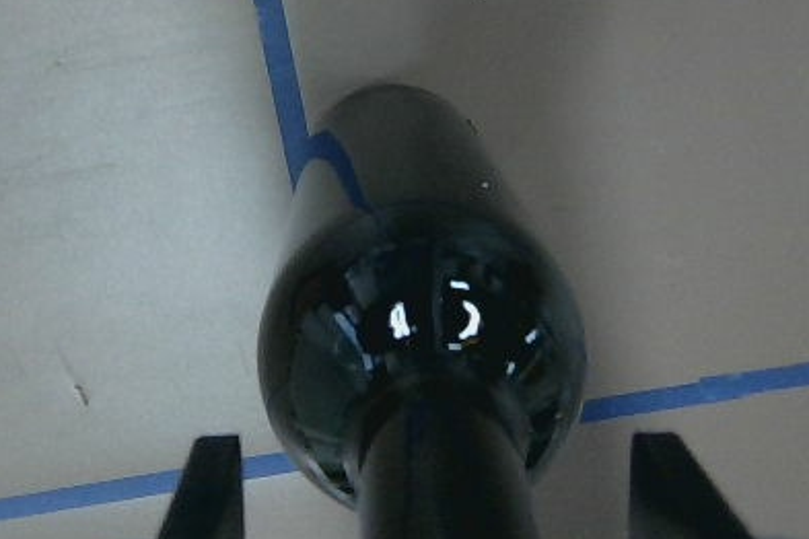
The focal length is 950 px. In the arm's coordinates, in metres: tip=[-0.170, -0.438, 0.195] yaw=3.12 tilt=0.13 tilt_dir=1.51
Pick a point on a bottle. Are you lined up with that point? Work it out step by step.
Bottle: at (420, 340)
Where the gripper would land: (395, 171)
Gap right in the image ~ 0.000 m
Gap up in the image ~ 0.014 m (as if seen from straight overhead; perspective puts the point's pixel below the landing spot)
Image right, in the arm's axes = (cos(yaw), sin(yaw)) = (cos(3.12), sin(3.12)) = (-1.000, 0.022)
Image up, in the arm's axes = (-sin(yaw), cos(yaw)) = (-0.022, -1.000)
Move = gap right * image right + gap up * image up = 0.000 * (-1.000, 0.022) + 0.014 * (-0.022, -1.000) = (0.000, -0.014) m
Target = tip + move = (-0.170, -0.438) + (0.000, -0.014) = (-0.170, -0.452) m
Length of the move = sqrt(0.000**2 + (-0.014)**2) = 0.014 m
Lined up (within 0.02 m)? 0.014 < 0.02, so yes
